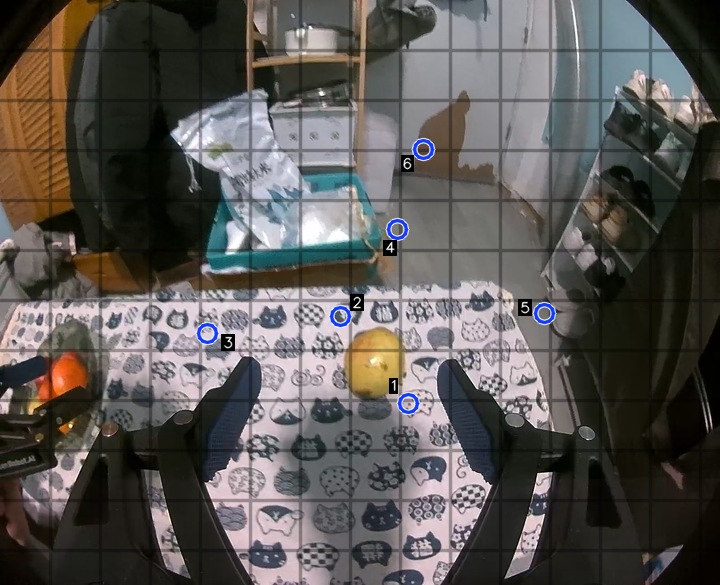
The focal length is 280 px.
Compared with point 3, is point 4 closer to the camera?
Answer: No
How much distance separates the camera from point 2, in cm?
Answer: 37.8 cm
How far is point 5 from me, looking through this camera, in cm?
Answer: 87.5 cm
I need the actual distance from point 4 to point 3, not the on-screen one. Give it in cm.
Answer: 98.0 cm
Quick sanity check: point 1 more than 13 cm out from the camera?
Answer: Yes
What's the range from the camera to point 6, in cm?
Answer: 142.7 cm
